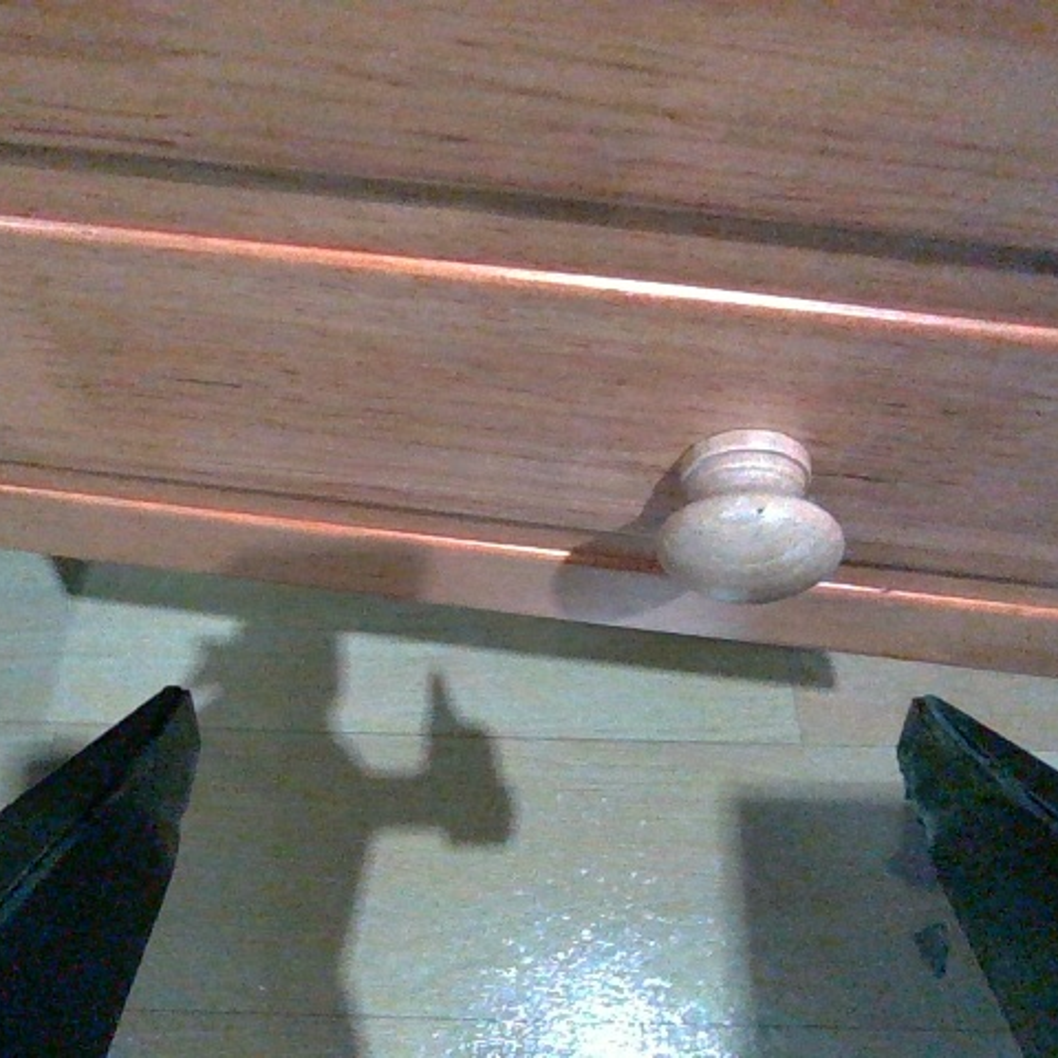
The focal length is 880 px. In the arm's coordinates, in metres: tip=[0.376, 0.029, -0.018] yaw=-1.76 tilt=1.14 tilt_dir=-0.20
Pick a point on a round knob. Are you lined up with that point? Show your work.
Round knob: pixel (748, 541)
Going straight down, the gripper lands at: (453, 1037)
Error right in the image ~ 0.028 m
Error up in the image ~ 0.028 m
Image right, in the arm's axes = (cos(yaw), sin(yaw)) = (cos(-1.76), sin(-1.76)) = (-0.188, -0.982)
Image up, in the arm's axes = (-sin(yaw), cos(yaw)) = (0.982, -0.188)
Move = error right * image right + error up * image up = 0.028 * (-0.188, -0.982) + 0.028 * (0.982, -0.188) = (0.022, -0.033) m
Target = tip + move = (0.376, 0.029) + (0.022, -0.033) = (0.398, -0.004) m
Distance to move = sqrt(0.022**2 + (-0.033)**2) = 0.040 m
Lined up (within 0.02 m)? 0.040 >= 0.02, so no
